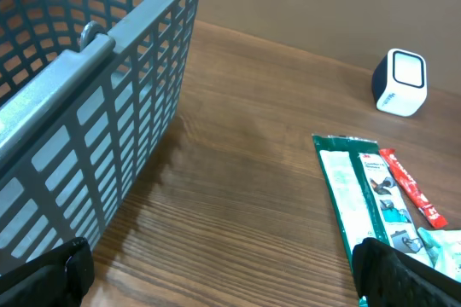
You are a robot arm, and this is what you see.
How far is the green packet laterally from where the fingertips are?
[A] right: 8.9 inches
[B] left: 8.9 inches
[A]
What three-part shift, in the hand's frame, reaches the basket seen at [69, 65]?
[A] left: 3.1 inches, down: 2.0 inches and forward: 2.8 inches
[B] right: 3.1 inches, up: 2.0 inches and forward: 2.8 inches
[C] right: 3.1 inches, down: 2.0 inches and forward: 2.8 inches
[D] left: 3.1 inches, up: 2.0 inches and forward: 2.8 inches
[D]
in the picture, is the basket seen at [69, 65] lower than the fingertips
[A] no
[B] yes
[A]
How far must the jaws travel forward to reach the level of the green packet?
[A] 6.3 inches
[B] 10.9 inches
[B]
